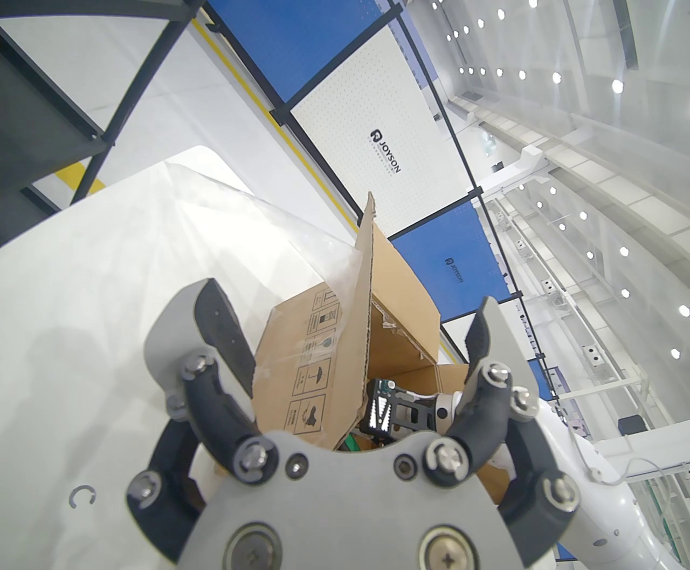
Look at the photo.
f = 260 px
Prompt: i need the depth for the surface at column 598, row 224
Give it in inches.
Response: 188.4 inches

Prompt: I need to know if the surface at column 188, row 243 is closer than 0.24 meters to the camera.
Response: Nope

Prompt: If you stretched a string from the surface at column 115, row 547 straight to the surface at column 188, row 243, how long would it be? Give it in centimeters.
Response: 32.0 centimeters

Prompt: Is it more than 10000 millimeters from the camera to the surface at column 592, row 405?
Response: Nope

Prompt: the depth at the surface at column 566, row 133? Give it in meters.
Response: 4.709 meters

